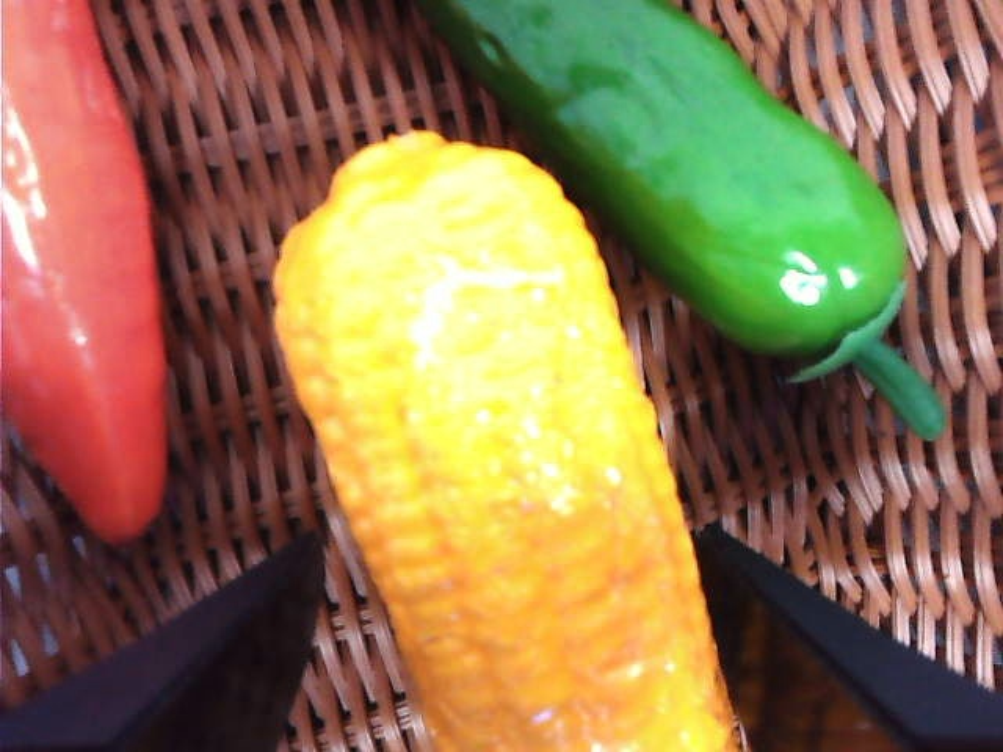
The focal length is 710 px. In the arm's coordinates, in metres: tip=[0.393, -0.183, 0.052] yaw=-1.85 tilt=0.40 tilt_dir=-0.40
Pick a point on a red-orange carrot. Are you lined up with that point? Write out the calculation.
Red-orange carrot: at (71, 282)
Spot straight below the gripper: (519, 547)
Gap right in the picture ≈ -0.067 m
Gap up in the picture ≈ 0.043 m
Picture right, in the arm's axes = (cos(yaw), sin(yaw)) = (cos(-1.85), sin(-1.85)) = (-0.276, -0.961)
Picture up, in the arm's axes = (-sin(yaw), cos(yaw)) = (0.961, -0.276)
Move = gap right × picture right + gap up × picture up = -0.067 × (-0.276, -0.961) + 0.043 × (0.961, -0.276) = (0.060, 0.053) m
New position = tip + move = (0.393, -0.183) + (0.060, 0.053) = (0.453, -0.130) m
Length of the move = √(0.060² + 0.053²) = 0.080 m
Lined up (within 0.02 m)? 0.080 ≥ 0.02, so no
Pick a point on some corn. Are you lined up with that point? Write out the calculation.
Corn: at (486, 453)
Spot straight below the gripper: (519, 547)
Gap right in the picture ≈ -0.006 m
Gap up in the picture ≈ 0.018 m
Picture right, in the arm's axes = (cos(yaw), sin(yaw)) = (cos(-1.85), sin(-1.85)) = (-0.276, -0.961)
Picture up, in the arm's axes = (-sin(yaw), cos(yaw)) = (0.961, -0.276)
Move = gap right × picture right + gap up × picture up = -0.006 × (-0.276, -0.961) + 0.018 × (0.961, -0.276) = (0.019, 0.001) m
New position = tip + move = (0.393, -0.183) + (0.019, 0.001) = (0.412, -0.182) m
Length of the move = √(0.019² + 0.001²) = 0.019 m
Lined up (within 0.02 m)? 0.019 < 0.02, so yes
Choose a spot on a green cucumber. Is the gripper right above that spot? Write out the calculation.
Green cucumber: at (691, 173)
Spot straight below the gripper: (519, 547)
Gap right in the picture ≈ 0.025 m
Gap up in the picture ≈ 0.059 m
Picture right, in the arm's axes = (cos(yaw), sin(yaw)) = (cos(-1.85), sin(-1.85)) = (-0.276, -0.961)
Picture up, in the arm's axes = (-sin(yaw), cos(yaw)) = (0.961, -0.276)
Move = gap right × picture right + gap up × picture up = 0.025 × (-0.276, -0.961) + 0.059 × (0.961, -0.276) = (0.050, -0.040) m
New position = tip + move = (0.393, -0.183) + (0.050, -0.040) = (0.443, -0.223) m
Length of the move = √(0.050² + (-0.040)²) = 0.064 m
Lined up (within 0.02 m)? 0.064 ≥ 0.02, so no
